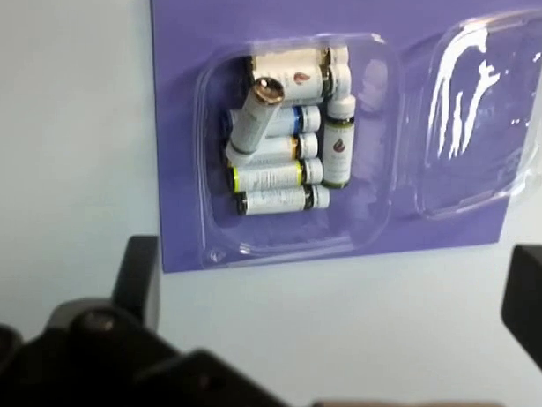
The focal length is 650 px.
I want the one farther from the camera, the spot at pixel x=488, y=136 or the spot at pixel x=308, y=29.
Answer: The spot at pixel x=488, y=136 is the farther one.
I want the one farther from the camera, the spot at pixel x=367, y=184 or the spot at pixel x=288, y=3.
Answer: The spot at pixel x=367, y=184 is the farther one.
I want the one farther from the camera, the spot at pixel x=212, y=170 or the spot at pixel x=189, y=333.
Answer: The spot at pixel x=189, y=333 is the farther one.
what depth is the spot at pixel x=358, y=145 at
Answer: Roughly 55.3 centimetres from the viewpoint.
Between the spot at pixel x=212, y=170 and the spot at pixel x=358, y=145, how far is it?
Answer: About 12.4 centimetres apart.
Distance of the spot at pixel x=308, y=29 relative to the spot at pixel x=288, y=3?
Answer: Somewhere around 2.6 centimetres.
